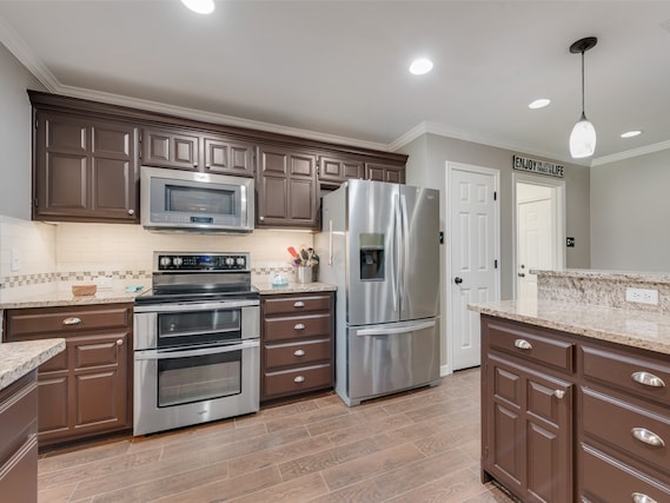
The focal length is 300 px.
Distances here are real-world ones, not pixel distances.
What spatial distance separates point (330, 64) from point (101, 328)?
93.9 inches

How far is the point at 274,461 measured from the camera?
6.15ft

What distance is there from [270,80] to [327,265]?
1.62 m

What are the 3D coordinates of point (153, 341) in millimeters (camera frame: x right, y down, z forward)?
(-1258, 625, 2174)

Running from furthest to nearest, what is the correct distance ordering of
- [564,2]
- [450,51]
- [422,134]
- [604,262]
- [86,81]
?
[604,262] > [422,134] > [86,81] > [450,51] > [564,2]

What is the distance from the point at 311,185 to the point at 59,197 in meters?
1.94

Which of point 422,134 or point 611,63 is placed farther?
point 422,134

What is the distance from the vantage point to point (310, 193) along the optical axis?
3.04 meters

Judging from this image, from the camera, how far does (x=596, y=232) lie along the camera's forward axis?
413cm

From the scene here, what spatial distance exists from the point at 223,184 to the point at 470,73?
7.03ft

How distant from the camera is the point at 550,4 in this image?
5.13 feet

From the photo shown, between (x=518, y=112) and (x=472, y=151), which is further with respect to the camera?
(x=472, y=151)

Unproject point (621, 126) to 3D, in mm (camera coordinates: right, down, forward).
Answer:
(3040, -1323, 3065)

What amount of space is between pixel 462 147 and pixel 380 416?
281 cm

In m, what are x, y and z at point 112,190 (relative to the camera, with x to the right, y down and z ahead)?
(-1.71, -0.47, 2.42)

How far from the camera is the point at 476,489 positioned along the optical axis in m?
1.59

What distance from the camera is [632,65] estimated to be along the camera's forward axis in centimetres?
205

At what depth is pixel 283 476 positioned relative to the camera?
1745 mm

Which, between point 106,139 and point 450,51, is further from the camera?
point 106,139

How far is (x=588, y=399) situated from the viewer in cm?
114

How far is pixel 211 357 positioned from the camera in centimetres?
232

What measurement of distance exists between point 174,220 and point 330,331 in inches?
62.3

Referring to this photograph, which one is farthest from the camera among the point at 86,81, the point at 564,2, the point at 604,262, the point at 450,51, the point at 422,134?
the point at 604,262
